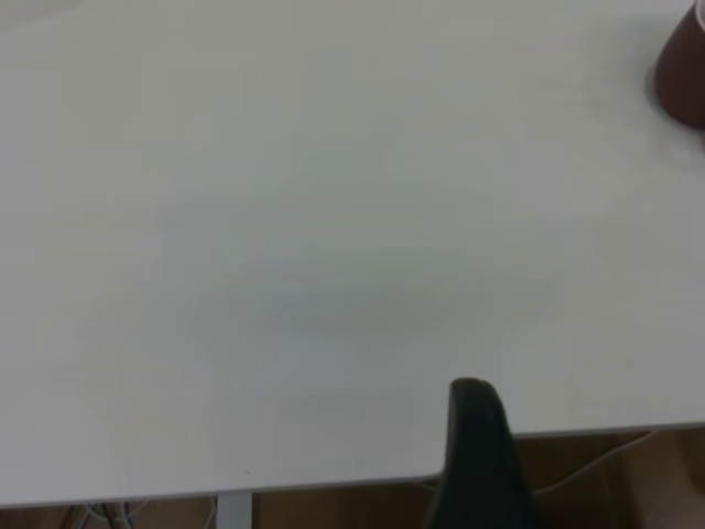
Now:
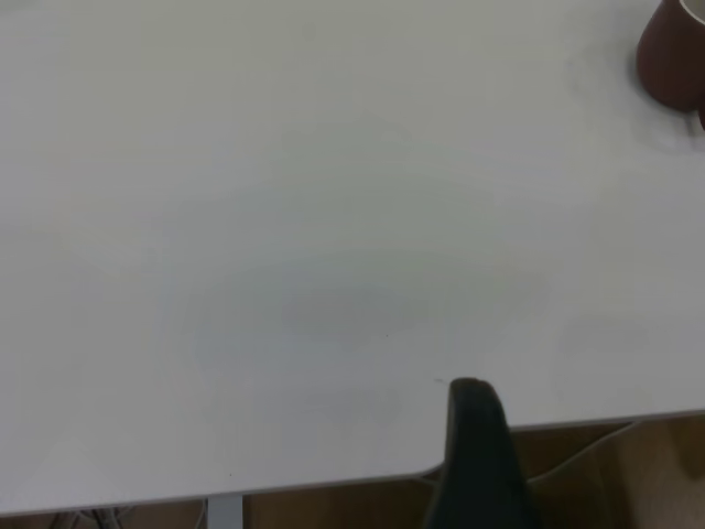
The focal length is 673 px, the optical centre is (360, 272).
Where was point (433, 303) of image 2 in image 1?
[443, 311]
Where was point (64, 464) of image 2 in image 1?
[77, 457]
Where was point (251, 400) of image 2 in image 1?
[261, 401]
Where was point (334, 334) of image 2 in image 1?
[344, 338]
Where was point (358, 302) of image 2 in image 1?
[369, 308]
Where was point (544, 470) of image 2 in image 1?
[551, 481]
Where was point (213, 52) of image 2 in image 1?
[235, 58]
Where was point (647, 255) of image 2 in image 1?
[658, 270]
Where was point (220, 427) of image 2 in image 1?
[230, 426]
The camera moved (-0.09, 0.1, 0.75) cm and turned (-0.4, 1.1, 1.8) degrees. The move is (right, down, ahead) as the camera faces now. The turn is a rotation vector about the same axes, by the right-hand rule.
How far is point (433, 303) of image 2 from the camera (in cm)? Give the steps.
In image 1: (443, 311)
Lens distortion: small
With the camera's turn undone = (443, 311) rotated by (0.4, -1.1, -1.8) degrees = (431, 304)
Shift in x = 431 - 433 = -2 px, too small to triangulate
Estimated depth ≈ 49.8 cm
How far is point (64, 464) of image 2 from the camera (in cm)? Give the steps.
In image 1: (77, 457)
Lens distortion: small
With the camera's turn undone = (77, 457) rotated by (0.4, -1.1, -1.8) degrees = (68, 463)
Shift in x = 68 - 64 = 4 px, too small to triangulate
Estimated depth ≈ 45.5 cm
